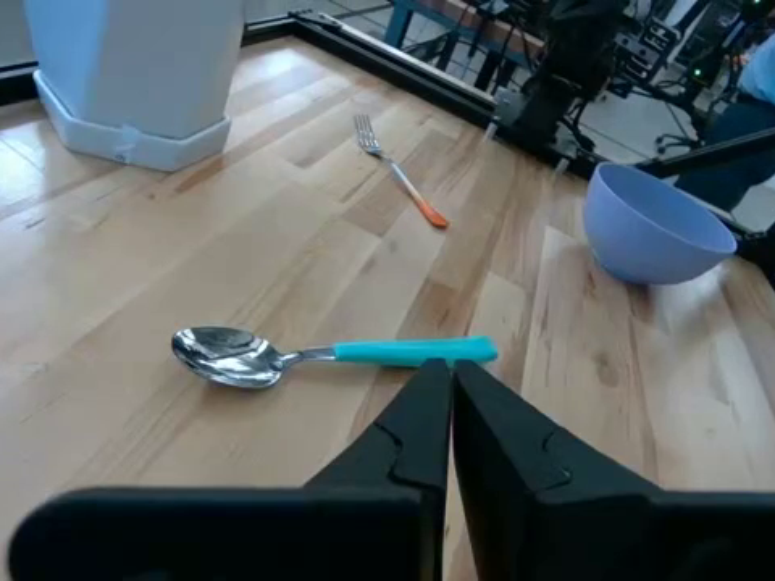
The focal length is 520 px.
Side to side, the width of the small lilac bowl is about 12.3 centimetres.
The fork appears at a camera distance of 57.9 centimetres.
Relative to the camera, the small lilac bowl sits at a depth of 44.9 centimetres.
